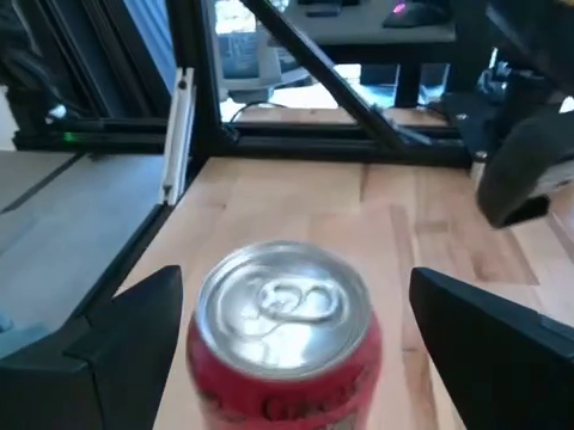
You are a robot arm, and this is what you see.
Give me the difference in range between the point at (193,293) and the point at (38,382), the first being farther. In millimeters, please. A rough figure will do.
249 millimetres.

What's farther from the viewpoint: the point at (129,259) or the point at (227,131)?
The point at (227,131).

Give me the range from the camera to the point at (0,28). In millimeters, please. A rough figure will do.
433 millimetres.

